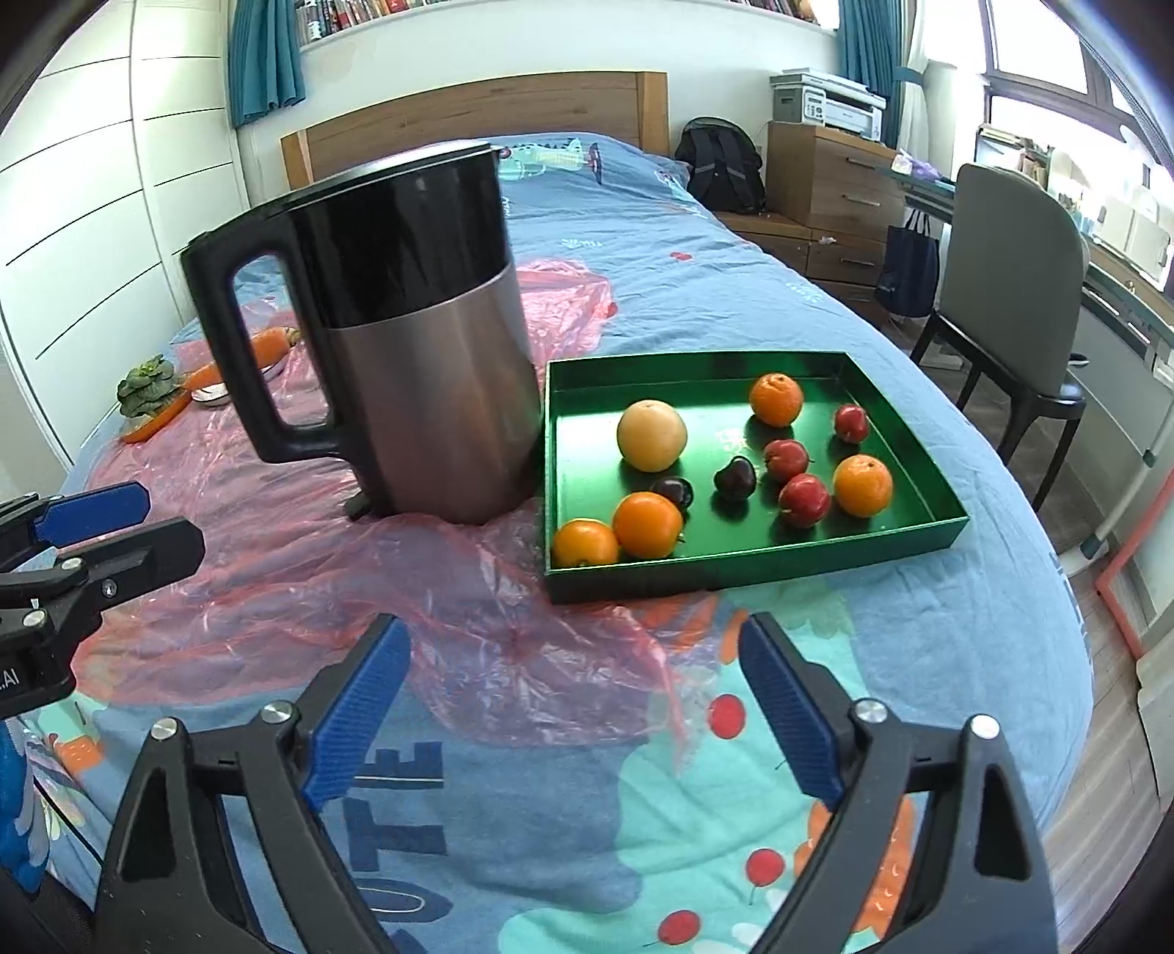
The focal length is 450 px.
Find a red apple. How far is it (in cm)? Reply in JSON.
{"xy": [805, 501], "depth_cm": 25.9}
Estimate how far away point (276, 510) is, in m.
0.317
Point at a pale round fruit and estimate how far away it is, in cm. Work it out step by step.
Pixel: (650, 432)
Edges: (651, 400), (651, 472)
Span in the image = 472 - 400 = 72 px
Physical span ≈ 5.0 cm
Distance from the camera = focal length * physical span / span in the image = 450 * 5.0 / 72 = 31.2 cm
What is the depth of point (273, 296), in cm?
80.0
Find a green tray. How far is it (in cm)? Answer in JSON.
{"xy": [588, 422], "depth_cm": 36.7}
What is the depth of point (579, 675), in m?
0.212
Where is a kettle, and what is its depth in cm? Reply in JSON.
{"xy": [397, 263], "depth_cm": 18.3}
